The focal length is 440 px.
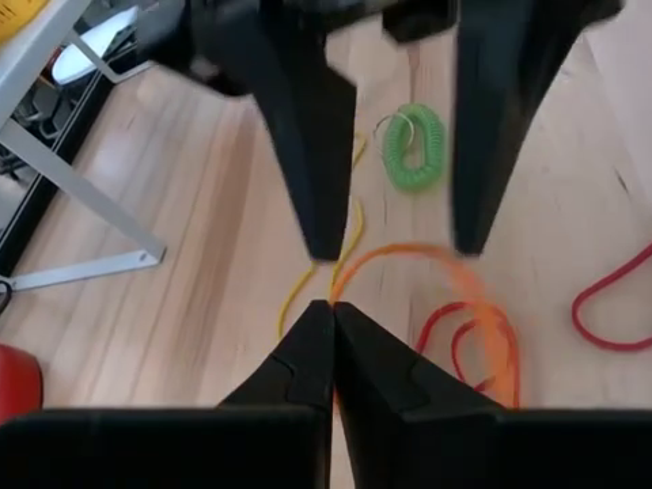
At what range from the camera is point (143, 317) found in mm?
276

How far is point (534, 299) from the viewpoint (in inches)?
6.96

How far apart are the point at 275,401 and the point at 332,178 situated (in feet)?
0.290

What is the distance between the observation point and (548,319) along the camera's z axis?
0.171m

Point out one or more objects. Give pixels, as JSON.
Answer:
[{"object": "orange rubber band", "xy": [495, 342]}]

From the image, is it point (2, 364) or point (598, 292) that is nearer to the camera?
point (598, 292)

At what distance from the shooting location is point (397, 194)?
0.237 meters

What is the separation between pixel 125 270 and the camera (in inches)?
12.34

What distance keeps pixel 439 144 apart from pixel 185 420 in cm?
22.4

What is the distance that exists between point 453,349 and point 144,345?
18.3cm

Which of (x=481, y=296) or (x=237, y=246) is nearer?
(x=481, y=296)

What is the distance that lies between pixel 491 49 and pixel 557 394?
0.118 m

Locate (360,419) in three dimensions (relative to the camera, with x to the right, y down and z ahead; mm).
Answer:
(6, 30, 77)

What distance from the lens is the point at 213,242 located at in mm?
285

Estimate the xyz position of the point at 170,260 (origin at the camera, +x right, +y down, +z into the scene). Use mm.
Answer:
(-108, 11, 296)

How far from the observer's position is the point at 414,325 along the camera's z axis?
0.192 metres

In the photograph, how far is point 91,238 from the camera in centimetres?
36.2

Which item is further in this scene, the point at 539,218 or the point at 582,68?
the point at 582,68
